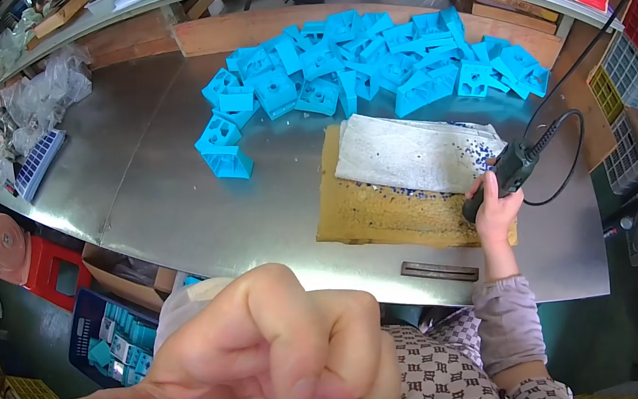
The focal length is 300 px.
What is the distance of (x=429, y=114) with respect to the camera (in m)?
0.684

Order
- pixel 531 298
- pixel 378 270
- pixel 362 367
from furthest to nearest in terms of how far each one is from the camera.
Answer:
pixel 378 270, pixel 531 298, pixel 362 367

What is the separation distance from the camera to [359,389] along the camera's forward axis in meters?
0.075

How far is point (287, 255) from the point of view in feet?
1.748

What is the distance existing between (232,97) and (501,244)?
0.629 m

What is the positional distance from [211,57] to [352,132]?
0.599m

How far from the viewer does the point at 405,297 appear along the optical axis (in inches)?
18.37

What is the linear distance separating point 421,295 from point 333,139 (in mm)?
350

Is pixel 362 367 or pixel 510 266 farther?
pixel 510 266

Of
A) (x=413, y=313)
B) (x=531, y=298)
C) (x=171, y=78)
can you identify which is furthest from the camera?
(x=413, y=313)

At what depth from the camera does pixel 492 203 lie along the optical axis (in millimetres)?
349

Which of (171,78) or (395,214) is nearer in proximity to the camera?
(395,214)

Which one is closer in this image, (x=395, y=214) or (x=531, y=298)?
(x=531, y=298)

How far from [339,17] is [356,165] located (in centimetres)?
40.5

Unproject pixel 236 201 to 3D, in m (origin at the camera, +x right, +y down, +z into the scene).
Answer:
(-0.170, 0.004, 0.603)

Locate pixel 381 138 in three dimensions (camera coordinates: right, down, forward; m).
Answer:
(0.124, -0.120, 0.576)

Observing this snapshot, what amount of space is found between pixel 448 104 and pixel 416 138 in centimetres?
21.8

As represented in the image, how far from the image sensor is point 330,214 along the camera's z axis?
21.02 inches

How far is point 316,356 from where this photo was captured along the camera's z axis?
66 mm

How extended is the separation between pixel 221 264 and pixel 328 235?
0.700 feet

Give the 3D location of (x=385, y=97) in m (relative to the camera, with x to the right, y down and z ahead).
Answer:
(0.162, -0.249, 0.692)

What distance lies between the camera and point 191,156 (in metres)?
0.673

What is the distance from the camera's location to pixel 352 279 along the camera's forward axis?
1.621 feet
